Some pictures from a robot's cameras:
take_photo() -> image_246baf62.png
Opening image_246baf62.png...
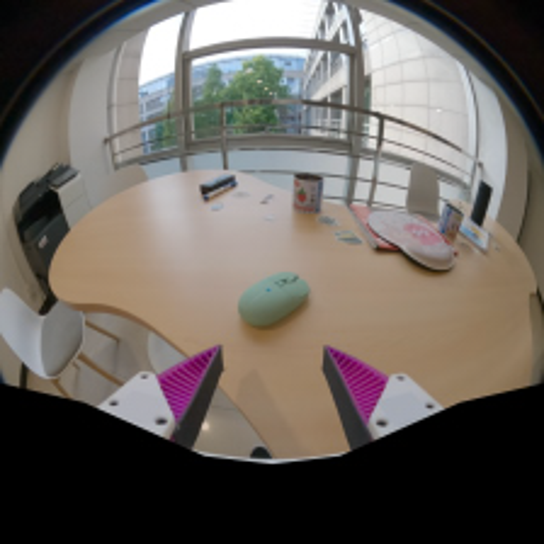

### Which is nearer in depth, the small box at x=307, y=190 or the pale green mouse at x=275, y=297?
pale green mouse

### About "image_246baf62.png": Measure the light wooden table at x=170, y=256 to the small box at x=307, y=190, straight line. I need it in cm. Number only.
32.1

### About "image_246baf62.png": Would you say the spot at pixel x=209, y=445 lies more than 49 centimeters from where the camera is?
Yes.

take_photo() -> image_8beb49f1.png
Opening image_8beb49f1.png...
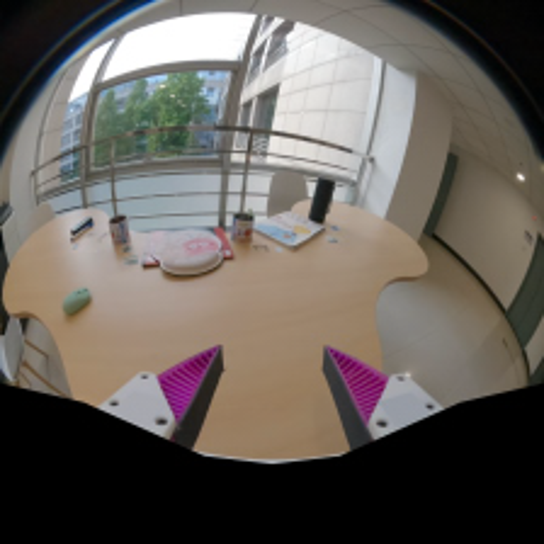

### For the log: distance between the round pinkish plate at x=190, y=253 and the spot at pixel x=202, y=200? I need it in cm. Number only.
152.0

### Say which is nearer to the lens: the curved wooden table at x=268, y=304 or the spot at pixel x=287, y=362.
spot at pixel x=287, y=362

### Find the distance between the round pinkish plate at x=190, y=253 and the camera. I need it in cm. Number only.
58.9

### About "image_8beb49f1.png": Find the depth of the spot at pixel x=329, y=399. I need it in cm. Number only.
32.7

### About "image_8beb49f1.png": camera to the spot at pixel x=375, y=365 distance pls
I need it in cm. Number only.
39.5

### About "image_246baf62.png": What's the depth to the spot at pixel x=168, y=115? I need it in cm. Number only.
134.3

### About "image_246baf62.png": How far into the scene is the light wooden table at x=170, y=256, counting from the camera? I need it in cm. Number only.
36.7

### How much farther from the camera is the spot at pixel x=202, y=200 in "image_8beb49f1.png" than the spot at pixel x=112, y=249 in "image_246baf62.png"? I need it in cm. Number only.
150.5

